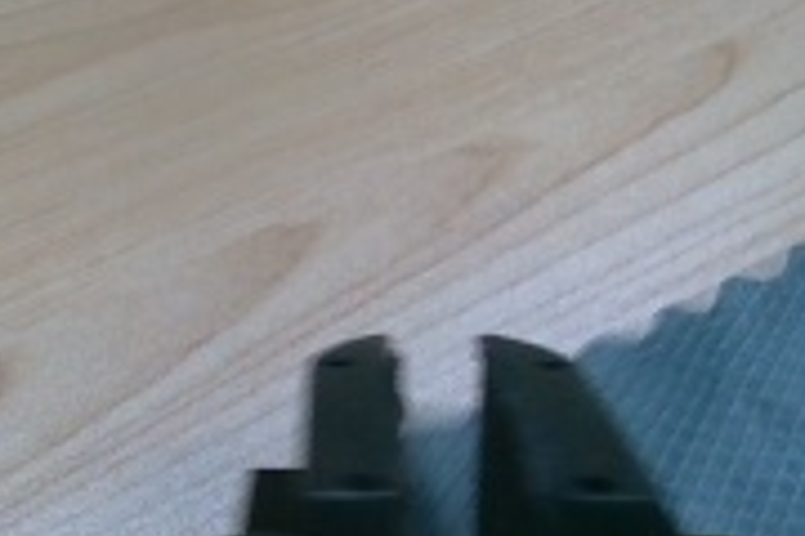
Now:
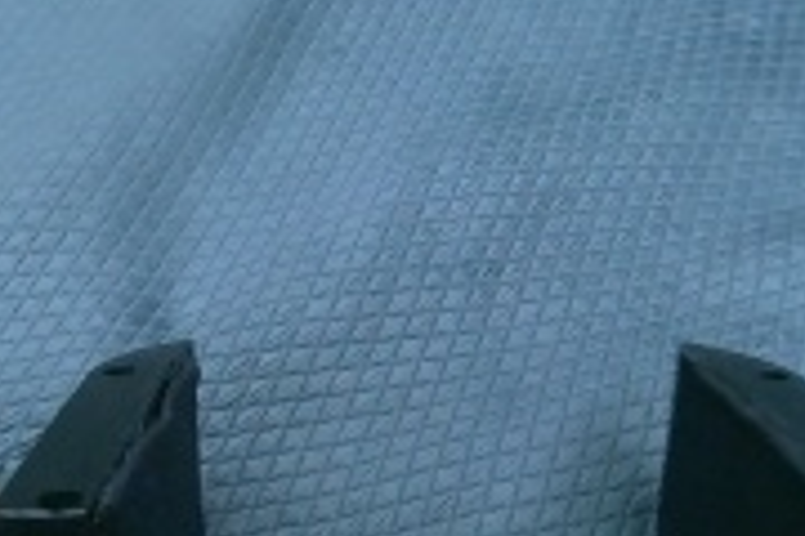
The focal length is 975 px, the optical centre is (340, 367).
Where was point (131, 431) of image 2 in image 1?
on the gripper
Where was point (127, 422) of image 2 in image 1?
on the gripper
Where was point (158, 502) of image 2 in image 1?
on the gripper
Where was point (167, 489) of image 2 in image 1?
on the gripper
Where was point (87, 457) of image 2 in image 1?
on the gripper
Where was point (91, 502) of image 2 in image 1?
on the gripper
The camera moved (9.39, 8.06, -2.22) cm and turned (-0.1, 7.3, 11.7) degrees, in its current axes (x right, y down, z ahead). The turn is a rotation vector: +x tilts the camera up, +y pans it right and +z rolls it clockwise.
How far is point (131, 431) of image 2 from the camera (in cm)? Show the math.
Same point in image 1: it moves with the camera, so can't triangulate
Depth ≈ 7.8 cm
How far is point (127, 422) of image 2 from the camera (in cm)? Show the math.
Same point in image 1: it moves with the camera, so can't triangulate
Depth ≈ 7.9 cm
